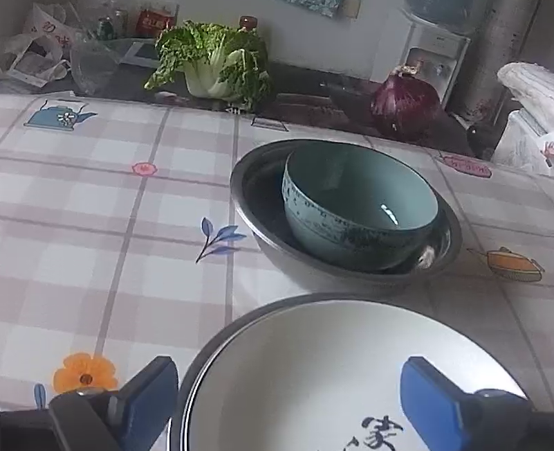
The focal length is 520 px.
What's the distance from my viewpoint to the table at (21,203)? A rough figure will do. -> 0.36 meters
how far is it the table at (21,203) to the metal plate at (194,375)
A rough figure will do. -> 0.22 meters
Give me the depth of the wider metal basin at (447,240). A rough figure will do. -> 0.35 meters
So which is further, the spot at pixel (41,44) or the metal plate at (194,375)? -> the spot at pixel (41,44)
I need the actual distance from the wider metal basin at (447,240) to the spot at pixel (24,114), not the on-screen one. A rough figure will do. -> 0.41 meters
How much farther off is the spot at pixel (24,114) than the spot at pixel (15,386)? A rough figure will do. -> 0.22 meters
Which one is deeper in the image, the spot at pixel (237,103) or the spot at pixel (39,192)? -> the spot at pixel (237,103)
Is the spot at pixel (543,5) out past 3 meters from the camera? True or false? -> false
